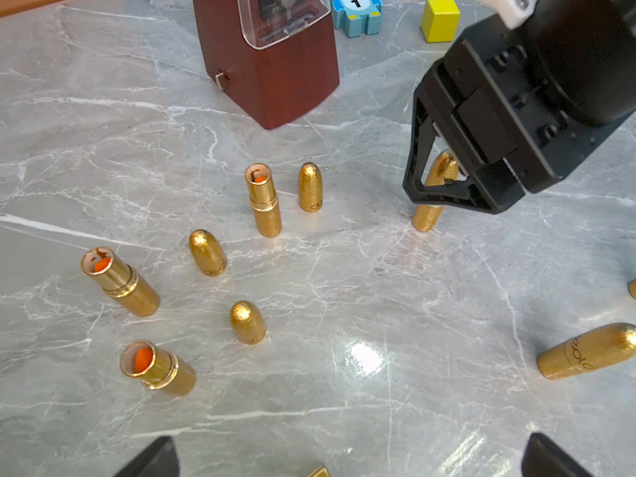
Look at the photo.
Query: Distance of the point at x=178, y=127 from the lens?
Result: about 0.328m
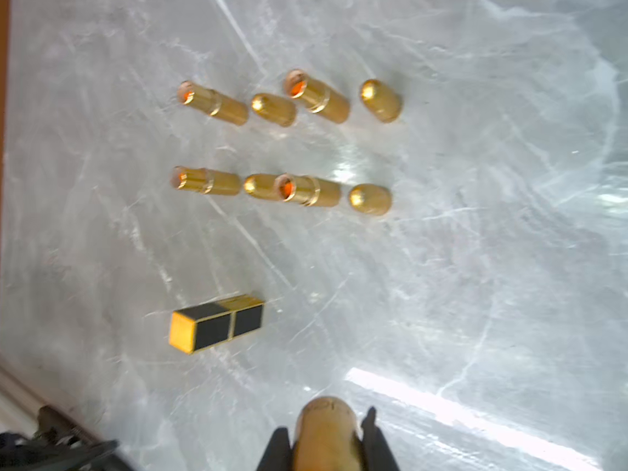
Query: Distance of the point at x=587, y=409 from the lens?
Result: about 0.196m
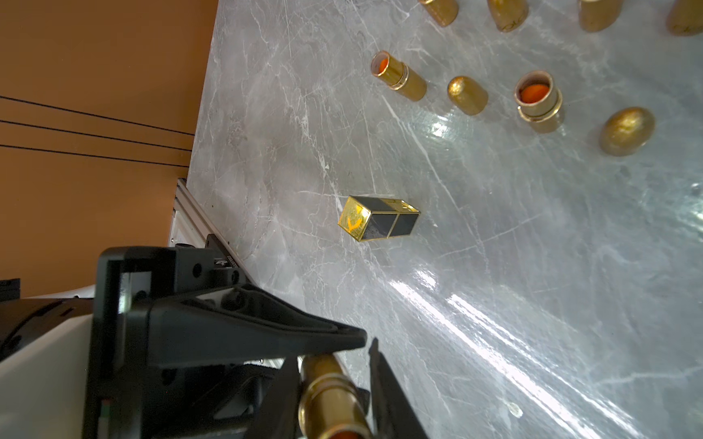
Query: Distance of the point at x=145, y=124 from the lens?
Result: about 0.524m
